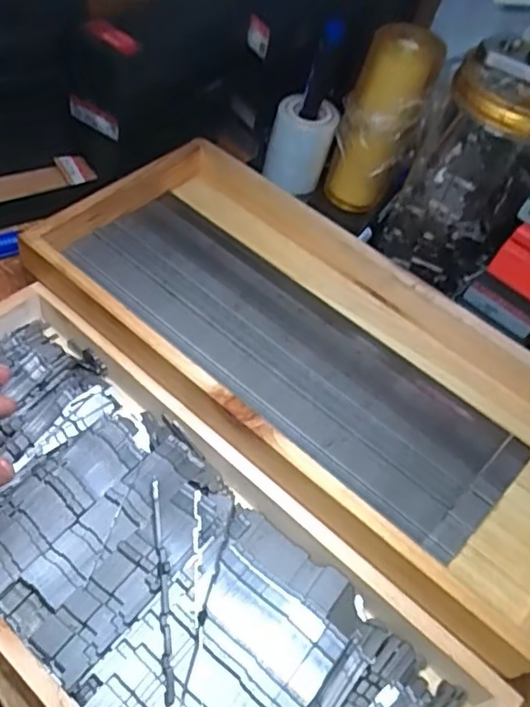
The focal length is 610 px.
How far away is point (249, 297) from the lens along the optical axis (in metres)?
0.500

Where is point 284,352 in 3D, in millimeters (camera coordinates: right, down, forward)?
(11, 4, 464)

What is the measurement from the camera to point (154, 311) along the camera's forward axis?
18.27 inches

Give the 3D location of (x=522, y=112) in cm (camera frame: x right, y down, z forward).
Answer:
(15.7, -14.5, 46.6)

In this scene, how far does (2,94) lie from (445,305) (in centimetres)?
40.8

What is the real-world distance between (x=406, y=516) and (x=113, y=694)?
0.698 feet

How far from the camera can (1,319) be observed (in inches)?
17.46

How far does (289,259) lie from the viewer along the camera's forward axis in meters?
0.543

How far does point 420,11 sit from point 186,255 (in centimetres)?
33.2

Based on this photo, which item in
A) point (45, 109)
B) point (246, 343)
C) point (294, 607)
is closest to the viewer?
point (294, 607)

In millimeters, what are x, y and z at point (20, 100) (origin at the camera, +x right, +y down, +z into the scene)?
(-220, -217, 560)

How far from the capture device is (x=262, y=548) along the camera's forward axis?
384mm

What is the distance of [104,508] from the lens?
1.195ft

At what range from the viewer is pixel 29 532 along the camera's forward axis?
1.136 feet

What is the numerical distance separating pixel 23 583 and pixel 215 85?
497 millimetres

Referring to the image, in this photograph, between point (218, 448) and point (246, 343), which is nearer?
point (218, 448)

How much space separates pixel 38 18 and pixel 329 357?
13.75 inches

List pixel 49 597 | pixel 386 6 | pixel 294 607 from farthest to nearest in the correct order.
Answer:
pixel 386 6 → pixel 294 607 → pixel 49 597

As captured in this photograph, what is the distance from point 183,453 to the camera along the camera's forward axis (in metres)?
0.409

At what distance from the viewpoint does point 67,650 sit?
304mm

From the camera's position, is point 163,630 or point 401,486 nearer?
point 163,630

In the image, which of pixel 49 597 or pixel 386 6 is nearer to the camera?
pixel 49 597

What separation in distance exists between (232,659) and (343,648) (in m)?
0.066
